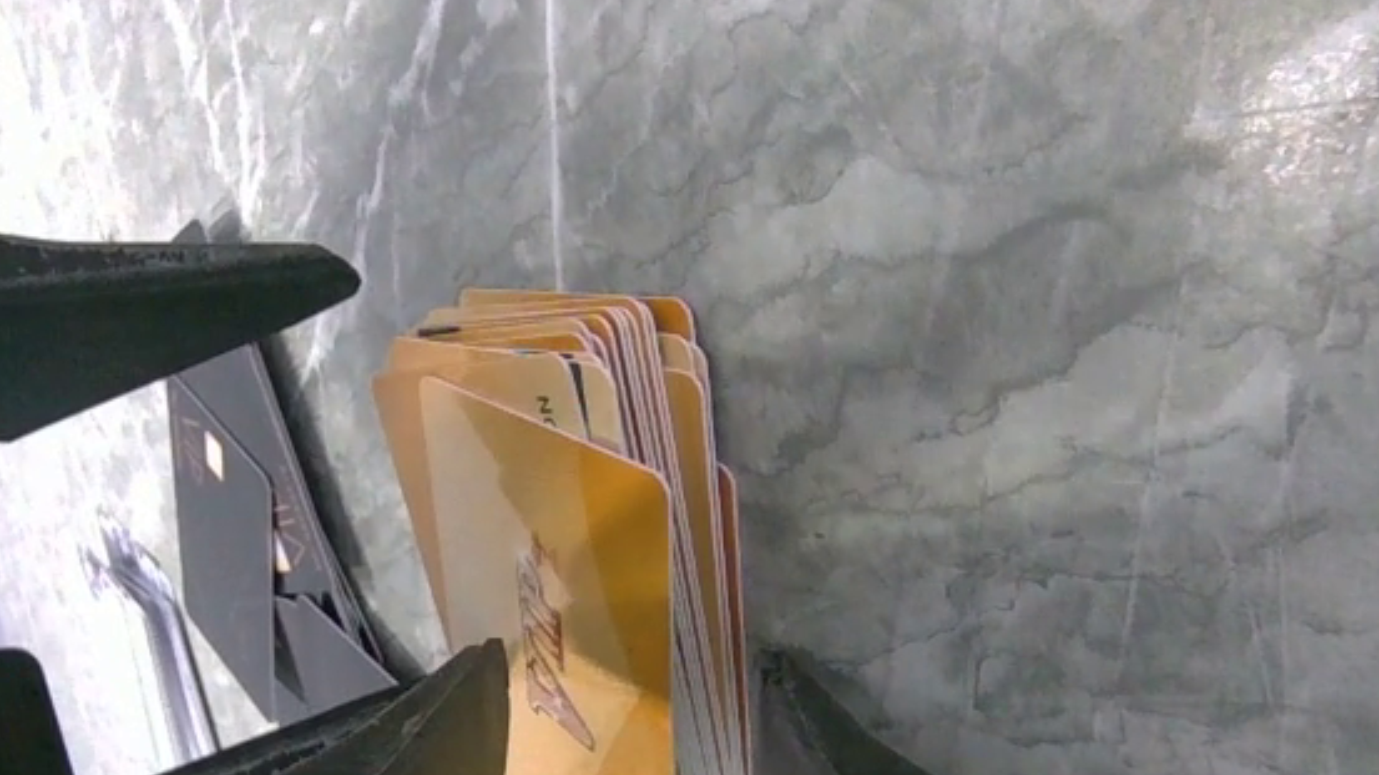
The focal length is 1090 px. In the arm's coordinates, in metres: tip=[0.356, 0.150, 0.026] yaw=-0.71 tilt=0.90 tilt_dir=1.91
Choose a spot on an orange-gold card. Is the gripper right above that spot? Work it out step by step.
Orange-gold card: pixel (549, 574)
Going straight down, the gripper lands at: (626, 669)
Offset right in the picture: about -0.011 m
Offset up in the picture: about 0.011 m
Picture right, in the arm's axes = (cos(yaw), sin(yaw)) = (cos(-0.71), sin(-0.71)) = (0.758, -0.652)
Picture up, in the arm's axes = (-sin(yaw), cos(yaw)) = (0.652, 0.758)
Move = offset right * picture right + offset up * picture up = -0.011 * (0.758, -0.652) + 0.011 * (0.652, 0.758) = (-0.001, 0.016) m
Goal = tip + move = (0.356, 0.150) + (-0.001, 0.016) = (0.355, 0.166) m
Distance to move = sqrt((-0.001)^2 + 0.016^2) = 0.016 m
Lined up (within 0.02 m)? 0.016 < 0.02, so yes
